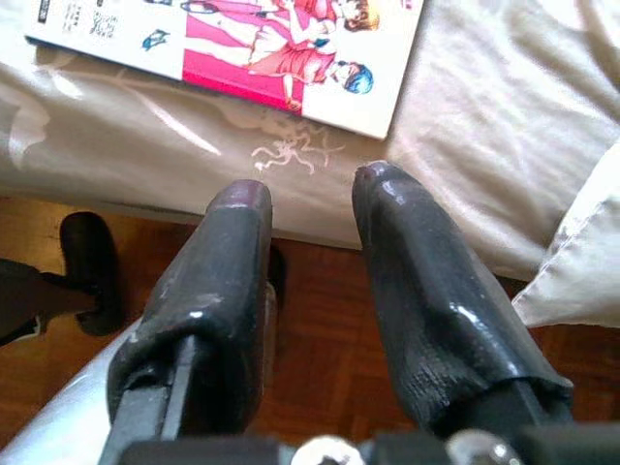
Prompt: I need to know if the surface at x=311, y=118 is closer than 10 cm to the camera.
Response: No

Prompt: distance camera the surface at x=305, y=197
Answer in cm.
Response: 25 cm

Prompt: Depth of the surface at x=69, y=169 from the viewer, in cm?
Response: 25 cm

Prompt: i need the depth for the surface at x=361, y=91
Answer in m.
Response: 0.23 m

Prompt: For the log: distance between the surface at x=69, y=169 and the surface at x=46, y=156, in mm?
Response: 15 mm

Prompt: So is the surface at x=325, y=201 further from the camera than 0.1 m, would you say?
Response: Yes

